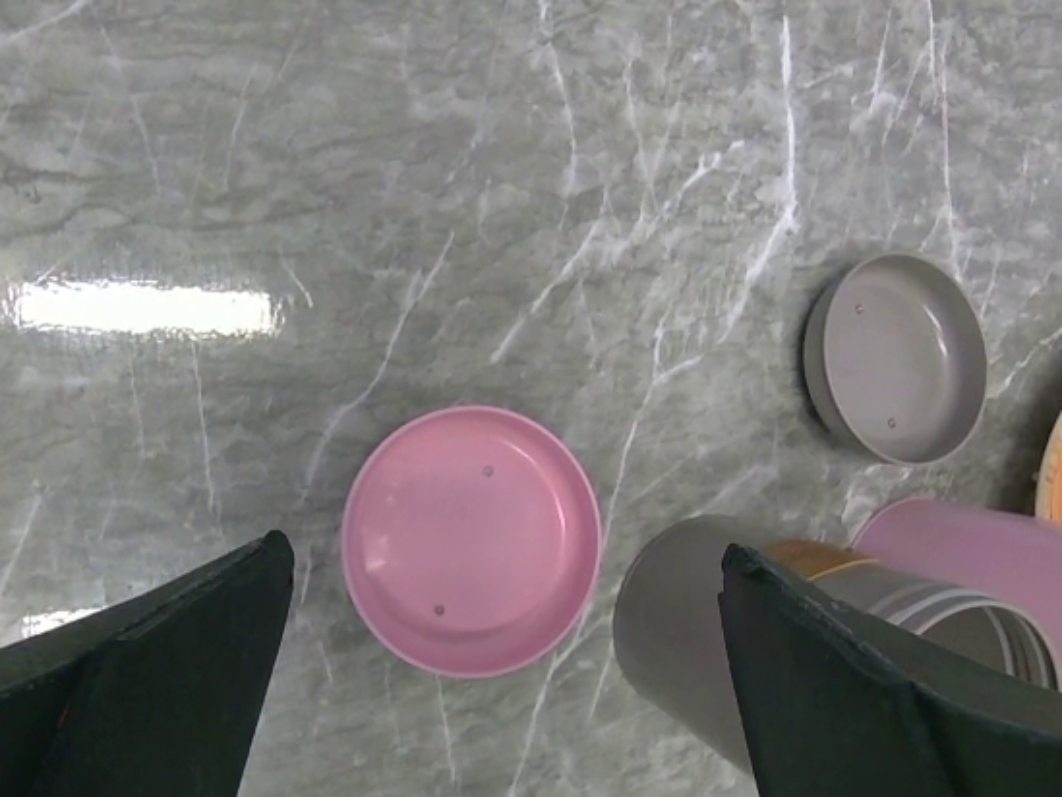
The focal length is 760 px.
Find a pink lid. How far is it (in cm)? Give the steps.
Position in the image: (472, 517)
Edges: (472, 407), (472, 676)
Span in pixels = 676 - 407 = 269 px
Physical span ≈ 11.2 cm
Depth = focal length × physical span / span in pixels = 760 × 11.2 / 269 = 31.6 cm
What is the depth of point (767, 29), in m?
0.368
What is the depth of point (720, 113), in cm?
36.4
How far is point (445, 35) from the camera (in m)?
0.312
